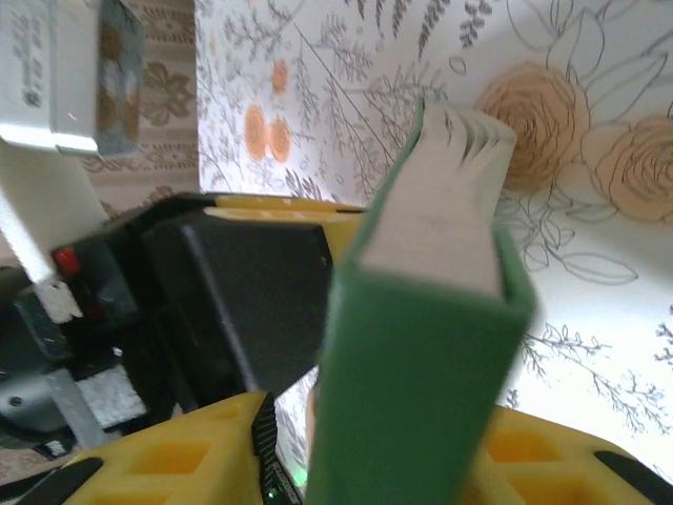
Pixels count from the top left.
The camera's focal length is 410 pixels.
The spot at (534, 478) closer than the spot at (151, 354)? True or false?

True

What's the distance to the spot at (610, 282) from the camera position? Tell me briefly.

Maybe 11.7 centimetres.

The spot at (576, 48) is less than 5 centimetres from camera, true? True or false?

False

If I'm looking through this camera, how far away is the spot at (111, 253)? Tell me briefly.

Somewhere near 10.1 centimetres.

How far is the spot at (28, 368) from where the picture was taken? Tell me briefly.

Estimated at 11.2 centimetres.

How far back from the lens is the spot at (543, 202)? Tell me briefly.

13.0 centimetres or so.

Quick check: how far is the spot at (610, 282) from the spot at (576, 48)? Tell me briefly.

About 6.7 centimetres apart.

